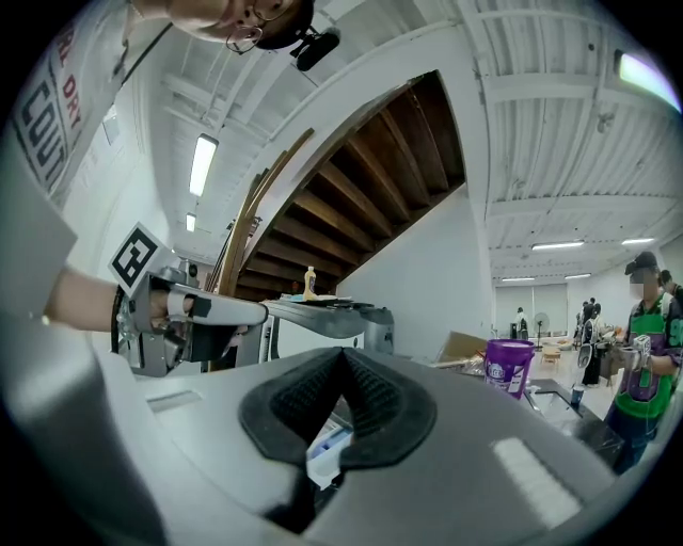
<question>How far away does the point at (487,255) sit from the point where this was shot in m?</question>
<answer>Approx. 1.62m.</answer>
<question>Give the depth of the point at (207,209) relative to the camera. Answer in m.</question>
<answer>Approx. 2.55m.</answer>
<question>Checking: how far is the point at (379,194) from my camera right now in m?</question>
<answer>Approx. 1.35m.</answer>
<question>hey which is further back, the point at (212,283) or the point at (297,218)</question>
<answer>The point at (212,283).</answer>
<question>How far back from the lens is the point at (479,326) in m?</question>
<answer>Approx. 1.16m.</answer>
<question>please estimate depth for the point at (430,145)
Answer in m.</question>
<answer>Approx. 1.04m.</answer>
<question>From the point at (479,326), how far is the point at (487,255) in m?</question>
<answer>Approx. 0.99m.</answer>
